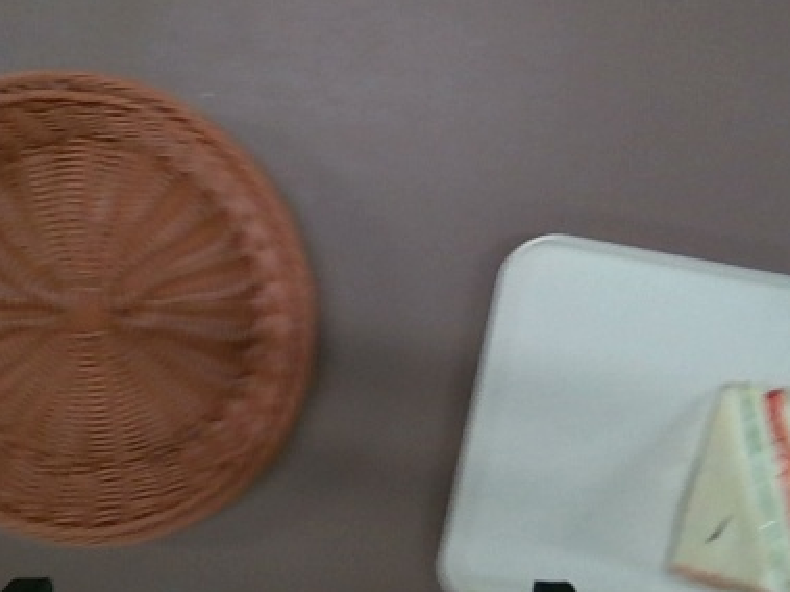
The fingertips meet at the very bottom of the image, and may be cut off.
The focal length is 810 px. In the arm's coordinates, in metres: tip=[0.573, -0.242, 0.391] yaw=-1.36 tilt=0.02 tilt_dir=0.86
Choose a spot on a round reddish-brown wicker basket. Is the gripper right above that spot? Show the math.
Round reddish-brown wicker basket: at (78, 311)
Spot straight below the gripper: (344, 322)
Error right in the picture ≈ -0.175 m
Error up in the picture ≈ 0.011 m
Picture right, in the arm's axes = (cos(yaw), sin(yaw)) = (cos(-1.36), sin(-1.36)) = (0.209, -0.978)
Picture up, in the arm's axes = (-sin(yaw), cos(yaw)) = (0.978, 0.209)
Move = error right × picture right + error up × picture up = -0.175 × (0.209, -0.978) + 0.011 × (0.978, 0.209) = (-0.026, 0.173) m
New position = tip + move = (0.573, -0.242) + (-0.026, 0.173) = (0.547, -0.069) m
Distance to move = √((-0.026)² + 0.173²) = 0.175 m
Lined up (within 0.02 m)? 0.175 ≥ 0.02, so no
